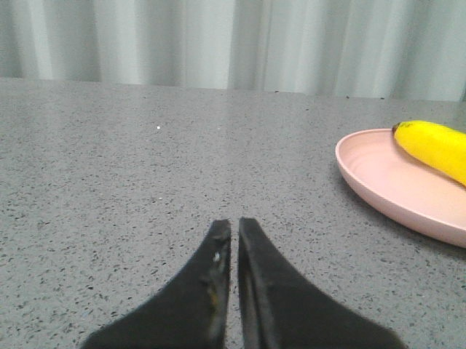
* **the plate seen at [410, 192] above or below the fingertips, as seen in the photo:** above
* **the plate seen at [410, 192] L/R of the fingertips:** right
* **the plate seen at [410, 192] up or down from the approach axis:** down
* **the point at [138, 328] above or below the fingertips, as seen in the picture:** below
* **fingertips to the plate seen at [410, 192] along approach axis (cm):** 19.1
